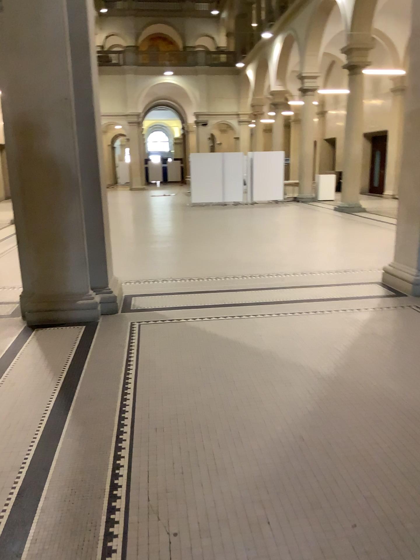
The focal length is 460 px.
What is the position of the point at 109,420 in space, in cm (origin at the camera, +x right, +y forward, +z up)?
(-62, 288, -91)

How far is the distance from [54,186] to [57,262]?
760 millimetres

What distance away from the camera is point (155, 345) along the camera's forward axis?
13.2ft

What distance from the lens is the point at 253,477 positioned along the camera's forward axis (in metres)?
2.32

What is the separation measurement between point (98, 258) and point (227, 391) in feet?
7.70

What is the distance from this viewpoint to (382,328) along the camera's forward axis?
434cm

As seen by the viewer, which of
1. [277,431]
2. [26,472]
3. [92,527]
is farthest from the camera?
[277,431]

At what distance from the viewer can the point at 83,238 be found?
15.7ft

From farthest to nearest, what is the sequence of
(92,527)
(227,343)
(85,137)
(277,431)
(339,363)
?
(85,137) > (227,343) > (339,363) > (277,431) > (92,527)

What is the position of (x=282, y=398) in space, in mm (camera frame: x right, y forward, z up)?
(487, 3088, -829)

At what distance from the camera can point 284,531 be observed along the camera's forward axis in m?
1.97

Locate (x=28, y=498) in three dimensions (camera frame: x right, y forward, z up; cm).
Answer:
(-85, 218, -106)

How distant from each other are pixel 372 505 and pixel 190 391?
4.66 feet

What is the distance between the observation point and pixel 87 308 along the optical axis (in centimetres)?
478

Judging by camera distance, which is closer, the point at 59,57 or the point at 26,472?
the point at 26,472

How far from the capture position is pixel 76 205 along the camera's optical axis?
468cm

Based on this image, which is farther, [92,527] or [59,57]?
[59,57]

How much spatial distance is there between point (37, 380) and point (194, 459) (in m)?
1.53

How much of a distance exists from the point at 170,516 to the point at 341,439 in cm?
108

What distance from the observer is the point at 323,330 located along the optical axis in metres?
4.30

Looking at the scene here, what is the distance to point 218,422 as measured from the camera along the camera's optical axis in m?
2.81

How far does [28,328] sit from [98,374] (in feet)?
4.44
